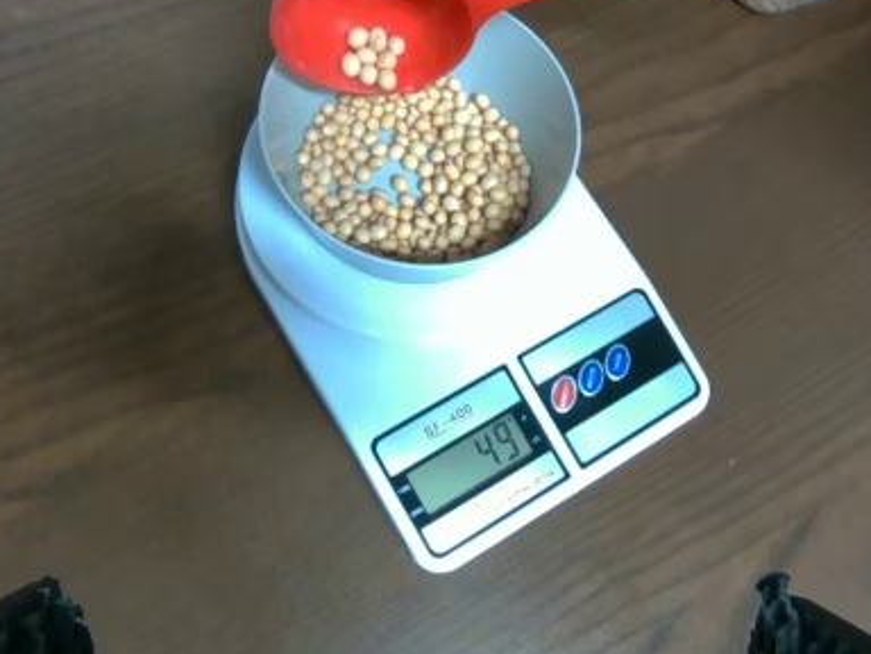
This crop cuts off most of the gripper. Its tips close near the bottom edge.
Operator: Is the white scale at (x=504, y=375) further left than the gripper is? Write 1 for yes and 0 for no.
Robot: 0
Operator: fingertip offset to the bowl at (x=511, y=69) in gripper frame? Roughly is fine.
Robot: About 1 in to the right, 2 in up and 10 in forward.
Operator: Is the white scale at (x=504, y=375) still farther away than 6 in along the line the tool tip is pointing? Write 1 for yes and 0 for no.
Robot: 1
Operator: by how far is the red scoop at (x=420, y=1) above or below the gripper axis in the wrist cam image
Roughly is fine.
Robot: Shift 3 in up to line up.
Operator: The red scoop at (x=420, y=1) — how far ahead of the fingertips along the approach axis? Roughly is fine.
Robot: 8 in in the pointing direction.
